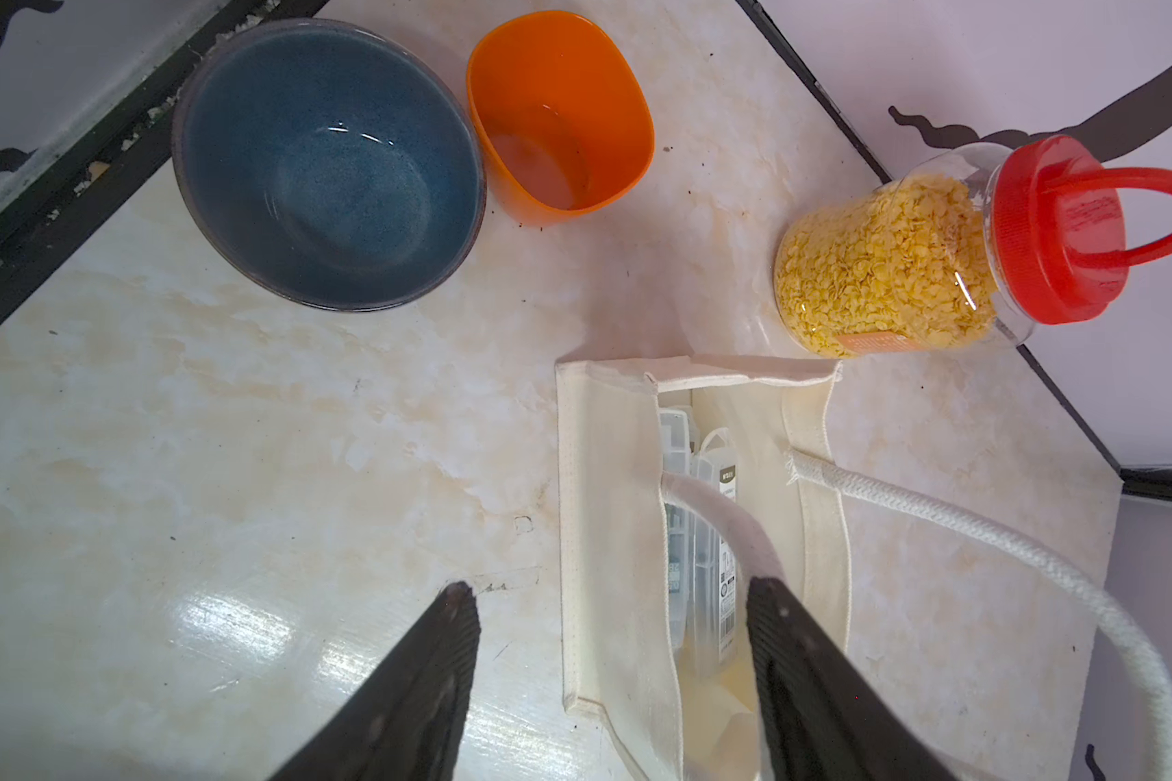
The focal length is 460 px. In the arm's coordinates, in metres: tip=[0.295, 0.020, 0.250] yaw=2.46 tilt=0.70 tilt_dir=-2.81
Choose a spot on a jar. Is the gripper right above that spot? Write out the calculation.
Jar: pixel (983, 248)
Spot straight below the gripper: (463, 473)
Error right in the picture ~ 0.295 m
Error up in the picture ~ 0.134 m
Picture right, in the arm's axes = (cos(yaw), sin(yaw)) = (cos(2.46), sin(2.46)) = (-0.777, 0.630)
Picture up, in the arm's axes = (-sin(yaw), cos(yaw)) = (-0.630, -0.777)
Move = error right * picture right + error up * picture up = 0.295 * (-0.777, 0.630) + 0.134 * (-0.630, -0.777) = (-0.314, 0.082) m
Goal = tip + move = (0.295, 0.020) + (-0.314, 0.082) = (-0.019, 0.102) m
Length of the move = sqrt((-0.314)**2 + 0.082**2) = 0.325 m
Lined up (within 0.02 m)? 0.325 >= 0.02, so no
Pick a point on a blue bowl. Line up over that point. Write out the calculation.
Blue bowl: pixel (325, 142)
Spot straight below the gripper: (463, 473)
Error right in the picture ~ -0.089 m
Error up in the picture ~ 0.193 m
Picture right, in the arm's axes = (cos(yaw), sin(yaw)) = (cos(2.46), sin(2.46)) = (-0.777, 0.630)
Picture up, in the arm's axes = (-sin(yaw), cos(yaw)) = (-0.630, -0.777)
Move = error right * picture right + error up * picture up = -0.089 * (-0.777, 0.630) + 0.193 * (-0.630, -0.777) = (-0.052, -0.206) m
Goal = tip + move = (0.295, 0.020) + (-0.052, -0.206) = (0.243, -0.186) m
Length of the move = sqrt((-0.052)**2 + (-0.206)**2) = 0.212 m
Already lined up (within 0.02 m)? 0.212 >= 0.02, so no
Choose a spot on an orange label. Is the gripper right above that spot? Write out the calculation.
Orange label: pixel (864, 342)
Spot straight below the gripper: (463, 473)
Error right in the picture ~ 0.315 m
Error up in the picture ~ 0.091 m
Picture right, in the arm's axes = (cos(yaw), sin(yaw)) = (cos(2.46), sin(2.46)) = (-0.777, 0.630)
Picture up, in the arm's axes = (-sin(yaw), cos(yaw)) = (-0.630, -0.777)
Move = error right * picture right + error up * picture up = 0.315 * (-0.777, 0.630) + 0.091 * (-0.630, -0.777) = (-0.302, 0.128) m
Goal = tip + move = (0.295, 0.020) + (-0.302, 0.128) = (-0.007, 0.148) m
Length of the move = sqrt((-0.302)**2 + 0.128**2) = 0.328 m
Lined up (within 0.02 m)? 0.328 >= 0.02, so no
